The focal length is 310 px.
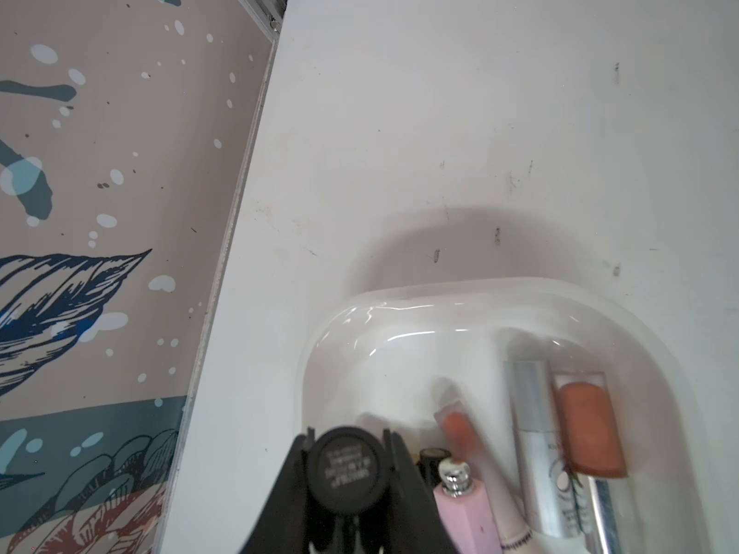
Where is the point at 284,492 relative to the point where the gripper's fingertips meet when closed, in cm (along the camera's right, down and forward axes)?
(-1.3, -0.3, -2.6)

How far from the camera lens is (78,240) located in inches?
9.61

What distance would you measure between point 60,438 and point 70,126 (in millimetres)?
243

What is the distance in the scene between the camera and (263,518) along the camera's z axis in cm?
6.3

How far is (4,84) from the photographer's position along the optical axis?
196mm

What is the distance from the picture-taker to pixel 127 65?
261 millimetres

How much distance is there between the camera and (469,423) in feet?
0.59

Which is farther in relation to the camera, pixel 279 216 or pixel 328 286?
pixel 279 216

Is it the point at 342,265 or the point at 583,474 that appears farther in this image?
the point at 342,265

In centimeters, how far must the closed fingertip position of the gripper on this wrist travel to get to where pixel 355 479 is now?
2.6

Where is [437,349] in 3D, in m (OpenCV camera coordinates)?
(0.043, 0.043, 0.206)

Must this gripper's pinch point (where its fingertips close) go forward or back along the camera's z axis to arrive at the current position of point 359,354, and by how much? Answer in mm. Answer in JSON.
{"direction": "forward", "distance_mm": 118}

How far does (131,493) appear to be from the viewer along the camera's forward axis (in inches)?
11.97

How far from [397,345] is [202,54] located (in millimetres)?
355

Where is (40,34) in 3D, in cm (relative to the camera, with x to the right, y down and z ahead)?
(-24.3, -16.8, 20.9)

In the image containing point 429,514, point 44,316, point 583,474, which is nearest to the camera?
point 429,514

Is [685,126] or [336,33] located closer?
[685,126]

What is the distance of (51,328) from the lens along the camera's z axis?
23.4 centimetres

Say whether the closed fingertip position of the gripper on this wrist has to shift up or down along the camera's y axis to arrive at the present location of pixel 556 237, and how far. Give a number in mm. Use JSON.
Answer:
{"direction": "up", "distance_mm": 71}

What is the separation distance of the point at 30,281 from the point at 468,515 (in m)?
0.33

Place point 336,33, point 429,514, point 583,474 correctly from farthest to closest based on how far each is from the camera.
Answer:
1. point 336,33
2. point 583,474
3. point 429,514

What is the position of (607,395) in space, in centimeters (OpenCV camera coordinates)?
(11.1, 5.2, 15.6)

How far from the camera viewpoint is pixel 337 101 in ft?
0.92

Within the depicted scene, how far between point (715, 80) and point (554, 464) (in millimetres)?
211

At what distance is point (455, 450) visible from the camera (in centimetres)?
17.6

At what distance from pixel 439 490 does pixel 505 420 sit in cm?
5.2

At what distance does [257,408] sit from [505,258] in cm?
21.6
